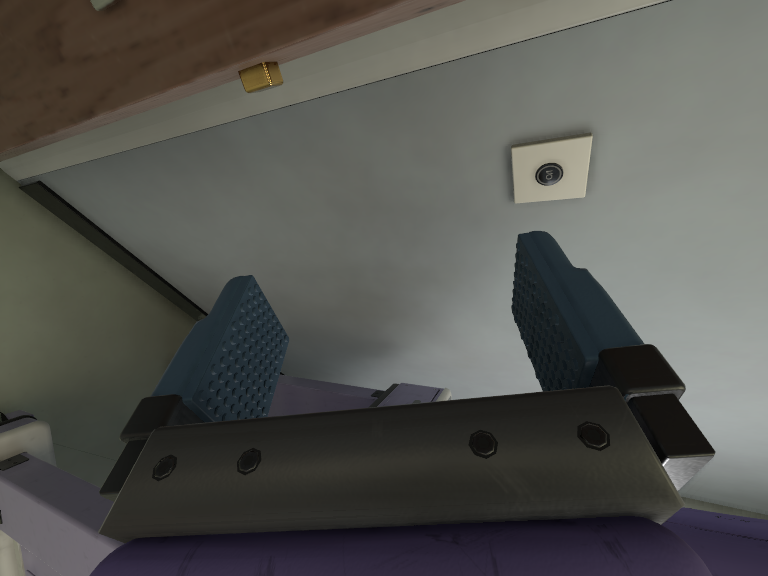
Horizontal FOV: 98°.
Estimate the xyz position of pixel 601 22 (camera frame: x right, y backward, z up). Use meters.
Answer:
(0.198, -0.306, 0.241)

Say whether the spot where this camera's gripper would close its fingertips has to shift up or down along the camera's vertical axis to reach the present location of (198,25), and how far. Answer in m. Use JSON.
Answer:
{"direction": "up", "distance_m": 0.130}

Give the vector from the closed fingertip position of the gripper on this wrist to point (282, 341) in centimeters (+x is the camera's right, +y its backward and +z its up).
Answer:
(-4.4, -0.9, -2.0)

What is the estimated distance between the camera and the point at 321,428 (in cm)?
6.6

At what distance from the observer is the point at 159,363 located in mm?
1115

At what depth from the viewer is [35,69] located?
0.219 metres

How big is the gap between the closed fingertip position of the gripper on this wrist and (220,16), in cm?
15.4

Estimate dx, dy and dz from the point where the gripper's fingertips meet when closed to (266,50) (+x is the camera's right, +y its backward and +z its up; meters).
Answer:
(-0.057, -0.027, 0.114)

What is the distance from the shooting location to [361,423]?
0.213ft

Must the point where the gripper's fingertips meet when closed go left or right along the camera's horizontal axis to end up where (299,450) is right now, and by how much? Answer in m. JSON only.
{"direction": "left", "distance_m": 0.017}

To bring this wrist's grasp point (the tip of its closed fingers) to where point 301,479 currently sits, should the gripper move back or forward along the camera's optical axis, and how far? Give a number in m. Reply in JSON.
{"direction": "back", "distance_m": 0.072}

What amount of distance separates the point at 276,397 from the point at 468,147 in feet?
2.831

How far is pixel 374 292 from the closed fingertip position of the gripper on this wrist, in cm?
64.1

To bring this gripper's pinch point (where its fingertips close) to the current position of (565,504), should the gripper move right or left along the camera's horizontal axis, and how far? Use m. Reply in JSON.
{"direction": "right", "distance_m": 0.025}

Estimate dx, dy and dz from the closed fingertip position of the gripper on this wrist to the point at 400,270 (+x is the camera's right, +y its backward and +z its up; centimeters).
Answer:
(3.2, -54.8, 3.7)

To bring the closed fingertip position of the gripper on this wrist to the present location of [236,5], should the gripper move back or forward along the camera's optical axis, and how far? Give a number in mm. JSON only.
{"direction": "forward", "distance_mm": 21}

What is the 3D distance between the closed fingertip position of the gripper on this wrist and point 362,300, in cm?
68.6

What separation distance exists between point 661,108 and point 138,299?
1.289 metres

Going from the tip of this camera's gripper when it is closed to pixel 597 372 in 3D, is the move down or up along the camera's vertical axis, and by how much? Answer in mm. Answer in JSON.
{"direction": "down", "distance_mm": 17}

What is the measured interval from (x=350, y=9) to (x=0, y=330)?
1.115 meters
